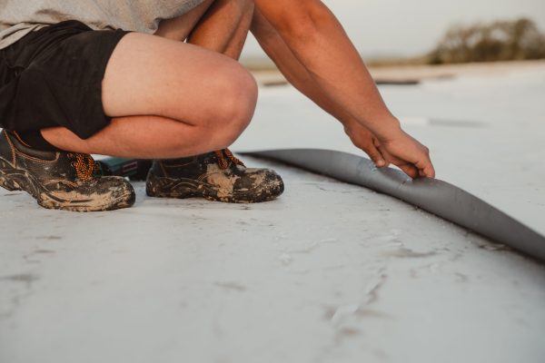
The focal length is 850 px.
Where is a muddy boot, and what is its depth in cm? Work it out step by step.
Pixel: (213, 180)
Edges: (149, 176), (282, 183)
Apparent span = sqrt((282 - 149)^2 + (183 - 176)^2) = 133 px
Physical span ≈ 27.9 cm
Distance from the camera = focal length * physical span / apparent span = 850 * 27.9 / 133 = 178.3 cm
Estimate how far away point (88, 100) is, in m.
1.530
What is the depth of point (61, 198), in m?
1.670
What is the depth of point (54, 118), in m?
1.567
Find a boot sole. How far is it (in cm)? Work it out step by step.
Pixel: (205, 191)
Edges: (145, 186), (278, 195)
Apparent span = sqrt((278 - 145)^2 + (195 - 186)^2) = 133 px
Physical span ≈ 28.1 cm
Distance from the camera = focal length * physical span / apparent span = 850 * 28.1 / 133 = 179.6 cm
